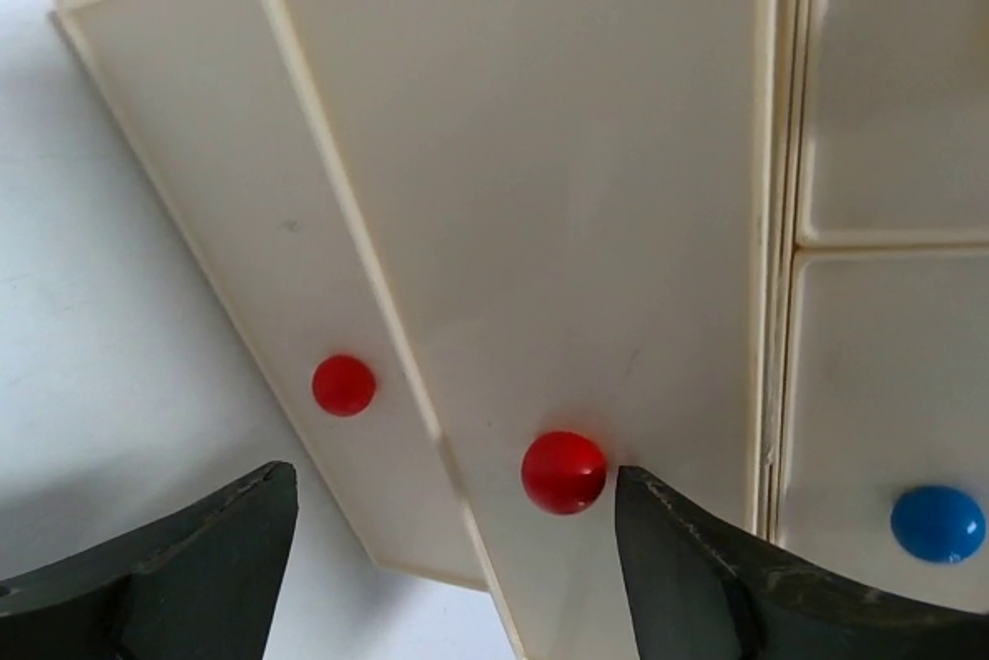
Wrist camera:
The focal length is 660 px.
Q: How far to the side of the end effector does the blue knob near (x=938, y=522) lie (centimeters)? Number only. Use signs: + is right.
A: +11.6
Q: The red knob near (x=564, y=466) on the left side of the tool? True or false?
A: false
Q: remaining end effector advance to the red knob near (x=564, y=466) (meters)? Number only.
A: 0.007
